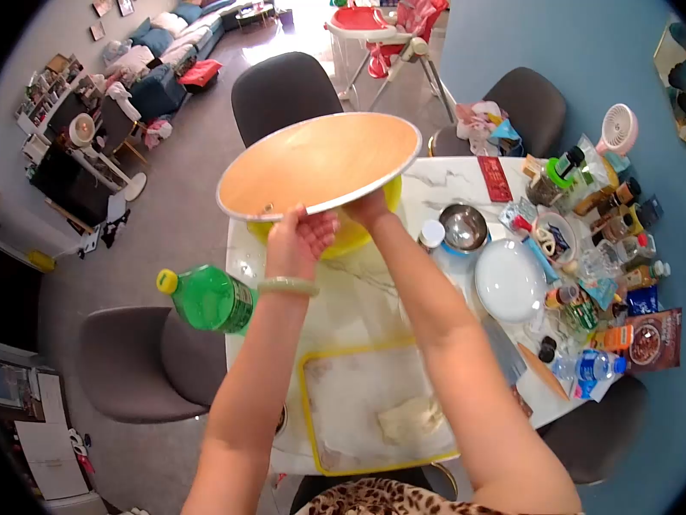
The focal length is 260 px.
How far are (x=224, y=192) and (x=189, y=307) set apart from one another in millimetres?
215

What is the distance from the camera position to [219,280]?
0.370 meters

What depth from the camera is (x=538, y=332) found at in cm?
50.6

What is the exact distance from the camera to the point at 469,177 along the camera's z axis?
661 mm

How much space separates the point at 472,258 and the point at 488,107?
905 mm

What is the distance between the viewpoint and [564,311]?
1.613 ft

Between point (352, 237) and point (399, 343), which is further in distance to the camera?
point (352, 237)

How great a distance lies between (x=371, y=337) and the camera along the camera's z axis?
535 millimetres

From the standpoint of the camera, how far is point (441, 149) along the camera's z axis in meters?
1.100

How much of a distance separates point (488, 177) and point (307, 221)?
575 millimetres

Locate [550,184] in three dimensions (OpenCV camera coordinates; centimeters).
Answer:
(56.2, -20.1, 53.4)

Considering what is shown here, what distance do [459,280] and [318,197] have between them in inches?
15.55

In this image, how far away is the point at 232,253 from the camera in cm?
64.8

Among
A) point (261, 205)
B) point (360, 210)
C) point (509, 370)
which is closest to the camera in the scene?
point (261, 205)

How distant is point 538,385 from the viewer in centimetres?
44.6

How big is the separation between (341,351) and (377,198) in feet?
1.040

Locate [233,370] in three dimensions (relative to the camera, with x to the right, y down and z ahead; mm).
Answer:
(-130, 132, 270)

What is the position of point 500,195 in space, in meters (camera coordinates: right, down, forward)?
(0.438, -0.176, 0.628)

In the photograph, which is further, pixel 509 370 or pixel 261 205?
pixel 509 370

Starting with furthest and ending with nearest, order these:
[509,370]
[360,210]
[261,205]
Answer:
[509,370] > [360,210] > [261,205]

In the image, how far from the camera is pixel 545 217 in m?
0.550

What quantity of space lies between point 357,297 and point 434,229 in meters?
0.224

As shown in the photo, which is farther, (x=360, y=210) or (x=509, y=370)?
(x=509, y=370)
